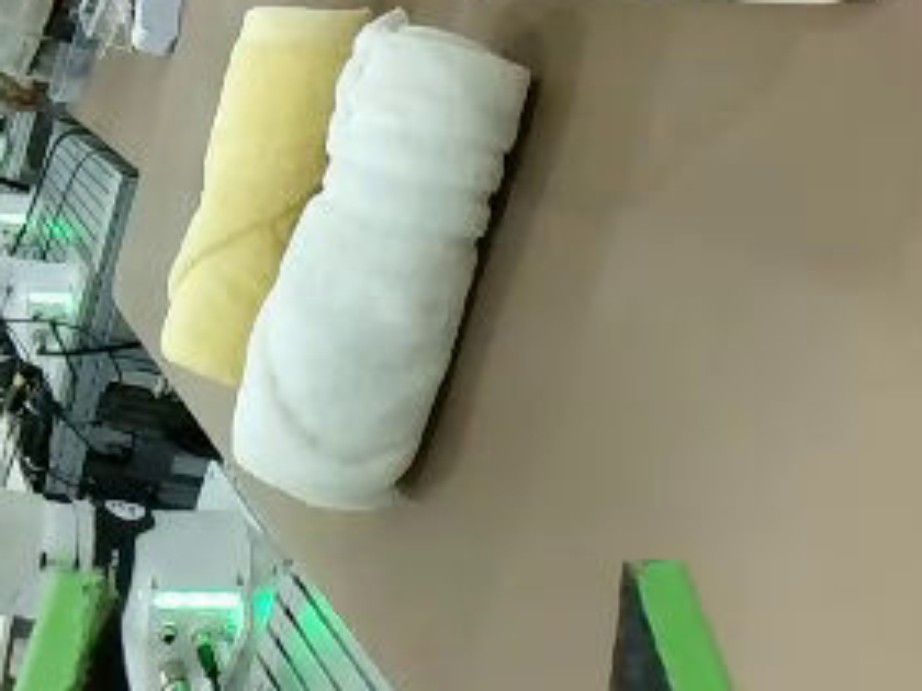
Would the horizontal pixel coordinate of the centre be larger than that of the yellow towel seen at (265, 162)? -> Yes.
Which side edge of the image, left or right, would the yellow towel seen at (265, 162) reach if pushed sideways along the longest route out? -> Right.
